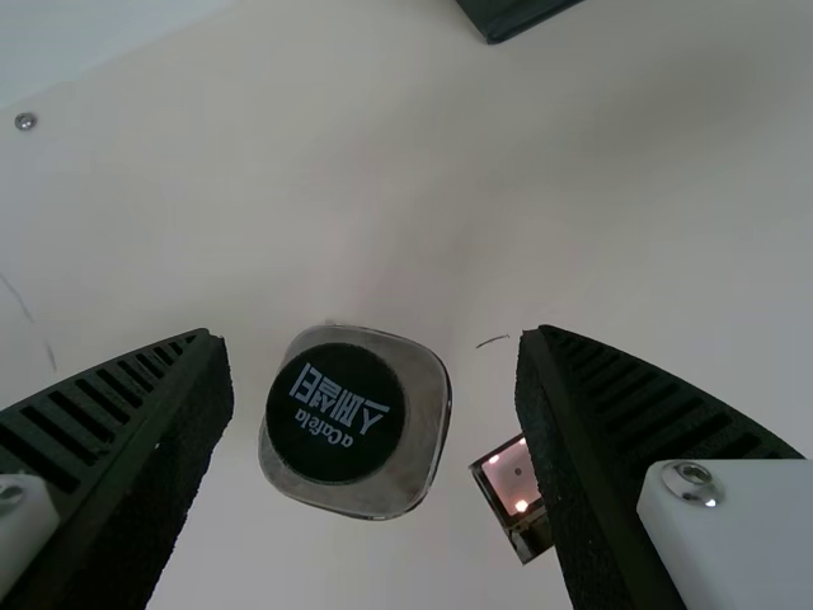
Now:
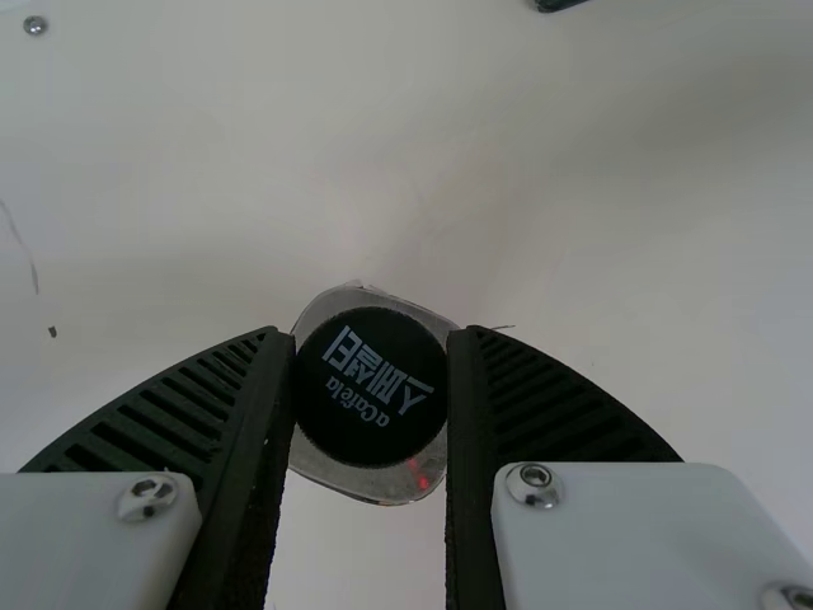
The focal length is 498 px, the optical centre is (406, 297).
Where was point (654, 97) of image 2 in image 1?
[605, 106]
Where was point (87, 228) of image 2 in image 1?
[94, 300]
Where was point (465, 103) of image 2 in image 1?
[432, 136]
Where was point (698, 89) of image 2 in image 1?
[643, 94]
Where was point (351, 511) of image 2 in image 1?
[380, 534]
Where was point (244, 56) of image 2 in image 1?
[222, 121]
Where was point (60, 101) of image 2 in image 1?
[56, 186]
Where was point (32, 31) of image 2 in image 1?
[23, 126]
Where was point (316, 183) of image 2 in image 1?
[305, 229]
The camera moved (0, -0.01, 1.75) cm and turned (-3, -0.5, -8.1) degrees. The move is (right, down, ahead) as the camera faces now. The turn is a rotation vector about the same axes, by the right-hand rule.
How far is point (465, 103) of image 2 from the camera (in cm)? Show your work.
In image 1: (432, 136)
Lens distortion: small
Without the rotation = (432, 136) rotated by (3, 0.5, 8.1) degrees = (462, 112)
Shift in y = 112 - 103 = 9 px, too small to triangulate
Estimated depth ≈ 31.5 cm
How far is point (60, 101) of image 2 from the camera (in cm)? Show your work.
In image 1: (56, 186)
Lens distortion: small
Without the rotation = (56, 186) rotated by (3, 0.5, 8.1) degrees = (78, 110)
Shift in x = 78 - 60 = 18 px
Pixels from centre = 78 - 406 = -328 px
Depth = (focal length * move right - pixels from centre * move ahead) / shift = (498 * 0 - (-328) * 1.75) / 18 = (0 - (-574)) / 18 = 574 / 18 = 31.9 cm
